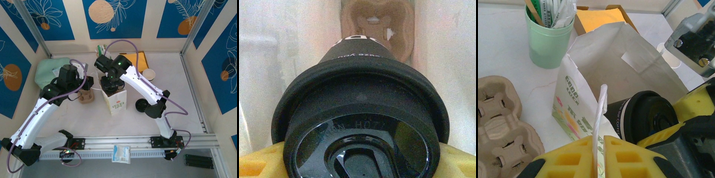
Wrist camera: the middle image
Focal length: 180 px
- how much farther the brown pulp carrier @ [377, 22] is than the spot at pixel [316, 152]: 207 millimetres
- estimated depth of the black lid @ [360, 148]: 75 millimetres
- sensor-to-spot at pixel [363, 140] distance: 73 millimetres
- range offset the spot at pixel [400, 40] behind the spot at pixel [402, 155]: 201 millimetres
- the spot at pixel [347, 97] distance from lens: 67 millimetres
- estimated depth of the spot at pixel [386, 34]: 287 millimetres
